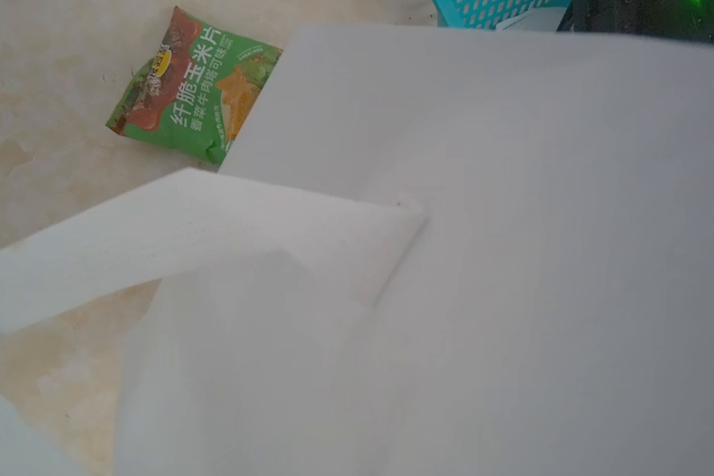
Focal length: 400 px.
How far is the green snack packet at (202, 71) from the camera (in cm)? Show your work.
Physical size: about 11.2 cm
Edges: (162, 145), (225, 32)
Apparent size = sqrt((225 - 162)^2 + (145 - 32)^2) = 129 px
Depth = focal length * physical size / apparent size = 400 * 11.2 / 129 = 34.7 cm
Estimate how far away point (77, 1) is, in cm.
39.9
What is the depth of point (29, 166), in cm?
37.4
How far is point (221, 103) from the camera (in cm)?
35.3
